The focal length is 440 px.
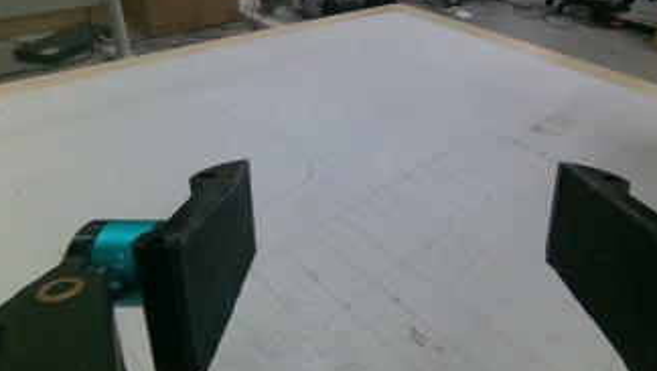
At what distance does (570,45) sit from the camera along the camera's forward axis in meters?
2.528

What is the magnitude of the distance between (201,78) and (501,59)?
1.014 ft

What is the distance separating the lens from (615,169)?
298 millimetres

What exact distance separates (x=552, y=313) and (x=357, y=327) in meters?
0.091

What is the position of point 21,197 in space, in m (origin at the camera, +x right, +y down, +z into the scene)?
(-0.168, 0.006, 0.253)

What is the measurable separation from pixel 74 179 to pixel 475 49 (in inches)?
16.17

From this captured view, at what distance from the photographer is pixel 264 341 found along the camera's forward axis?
0.611 ft

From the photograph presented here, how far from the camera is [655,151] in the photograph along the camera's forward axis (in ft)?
1.051

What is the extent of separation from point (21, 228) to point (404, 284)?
195mm

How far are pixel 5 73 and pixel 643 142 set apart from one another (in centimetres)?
224.0

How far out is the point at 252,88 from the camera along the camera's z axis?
0.376 m

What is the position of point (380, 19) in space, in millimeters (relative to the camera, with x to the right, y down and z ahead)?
(67, -213, 553)

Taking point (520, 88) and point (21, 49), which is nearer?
point (520, 88)

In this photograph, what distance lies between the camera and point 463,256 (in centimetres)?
22.6

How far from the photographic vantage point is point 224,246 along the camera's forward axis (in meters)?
0.086

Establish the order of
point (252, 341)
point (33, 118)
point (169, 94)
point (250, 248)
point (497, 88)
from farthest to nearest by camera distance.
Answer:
1. point (497, 88)
2. point (169, 94)
3. point (33, 118)
4. point (252, 341)
5. point (250, 248)

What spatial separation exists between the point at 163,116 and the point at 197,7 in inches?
89.39

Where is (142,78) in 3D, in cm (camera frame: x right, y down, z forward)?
(-15.7, -9.2, 38.1)

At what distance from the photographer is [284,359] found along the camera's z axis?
18.0 centimetres

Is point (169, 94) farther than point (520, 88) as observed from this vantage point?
No

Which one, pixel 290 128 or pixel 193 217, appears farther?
pixel 290 128

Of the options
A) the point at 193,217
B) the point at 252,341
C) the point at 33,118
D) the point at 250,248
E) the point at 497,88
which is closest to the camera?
the point at 193,217

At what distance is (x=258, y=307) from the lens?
19.9cm
